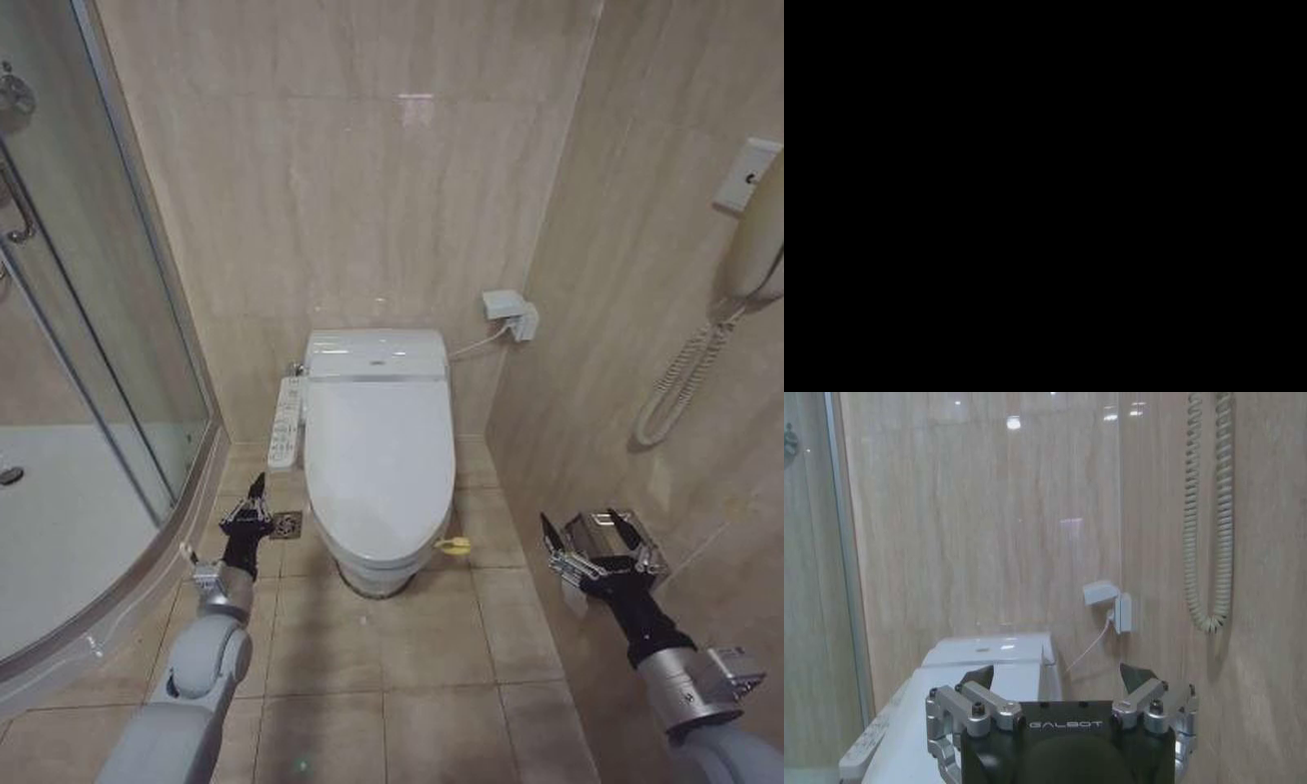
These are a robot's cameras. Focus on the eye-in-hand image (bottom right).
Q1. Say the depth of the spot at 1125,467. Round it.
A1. 0.89 meters.

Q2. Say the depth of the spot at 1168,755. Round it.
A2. 0.13 meters.

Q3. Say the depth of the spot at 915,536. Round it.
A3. 1.05 meters.

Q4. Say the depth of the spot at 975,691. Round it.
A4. 0.15 meters.

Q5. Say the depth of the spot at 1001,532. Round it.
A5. 1.02 meters.

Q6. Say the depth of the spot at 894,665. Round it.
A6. 1.10 meters.

